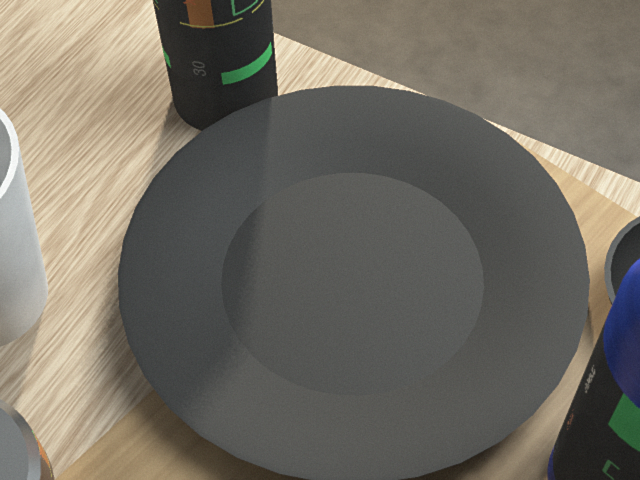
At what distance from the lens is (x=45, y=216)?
0.549m

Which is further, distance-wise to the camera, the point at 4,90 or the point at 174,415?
the point at 4,90

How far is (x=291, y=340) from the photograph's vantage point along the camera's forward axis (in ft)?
1.628

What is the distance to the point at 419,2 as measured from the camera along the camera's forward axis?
185.3 cm

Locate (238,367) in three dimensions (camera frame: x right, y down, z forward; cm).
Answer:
(-3.8, 5.9, 48.5)

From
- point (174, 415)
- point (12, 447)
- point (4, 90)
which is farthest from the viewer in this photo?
point (4, 90)

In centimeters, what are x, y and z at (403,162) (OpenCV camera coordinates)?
(4.4, -4.1, 55.1)

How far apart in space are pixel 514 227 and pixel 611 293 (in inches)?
2.43

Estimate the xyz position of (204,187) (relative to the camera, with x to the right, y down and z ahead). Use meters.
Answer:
(-0.060, -0.027, 0.538)

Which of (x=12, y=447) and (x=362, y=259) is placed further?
(x=362, y=259)

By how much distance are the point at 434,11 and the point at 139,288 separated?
4.712ft

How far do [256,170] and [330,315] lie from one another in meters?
0.094

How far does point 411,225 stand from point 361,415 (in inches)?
4.36

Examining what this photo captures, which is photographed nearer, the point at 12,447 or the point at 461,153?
the point at 12,447

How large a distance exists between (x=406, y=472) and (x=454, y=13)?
1493 millimetres

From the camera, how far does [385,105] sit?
0.561 m

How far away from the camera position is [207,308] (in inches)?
19.84

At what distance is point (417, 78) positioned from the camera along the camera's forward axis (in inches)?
68.93

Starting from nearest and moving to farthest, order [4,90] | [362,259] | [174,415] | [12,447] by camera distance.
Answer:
[12,447] → [174,415] → [362,259] → [4,90]

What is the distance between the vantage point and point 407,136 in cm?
55.5

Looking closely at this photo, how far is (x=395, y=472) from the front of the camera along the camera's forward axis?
442 millimetres

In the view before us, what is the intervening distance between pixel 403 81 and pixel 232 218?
1253 mm

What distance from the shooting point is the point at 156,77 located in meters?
0.603
